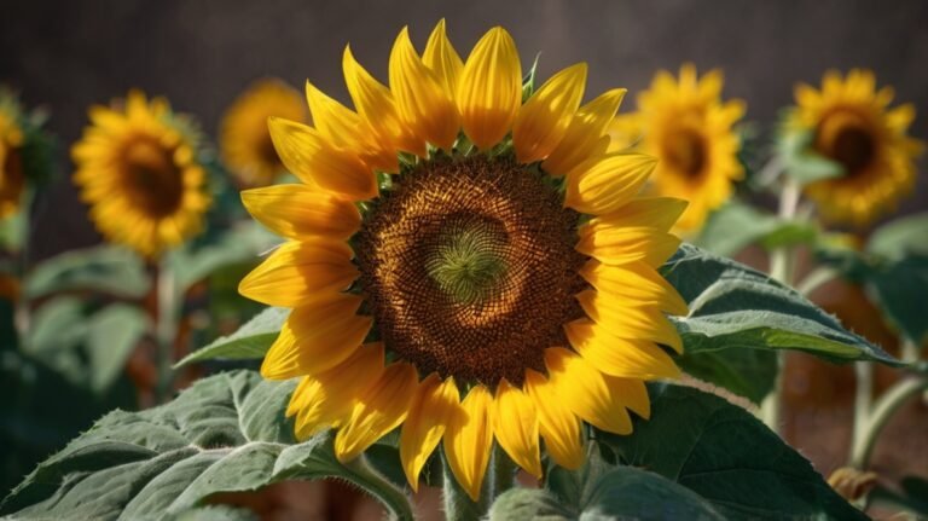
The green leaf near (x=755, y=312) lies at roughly 829 mm from the camera.
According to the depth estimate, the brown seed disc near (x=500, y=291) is 870 mm from the camera.
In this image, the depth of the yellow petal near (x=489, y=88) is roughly 833 mm.
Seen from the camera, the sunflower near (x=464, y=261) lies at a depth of 873 mm.
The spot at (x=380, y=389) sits 858 mm from the camera.
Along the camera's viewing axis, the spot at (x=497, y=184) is 864 mm out.
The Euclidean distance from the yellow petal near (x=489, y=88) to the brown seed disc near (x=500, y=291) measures 99 mm.
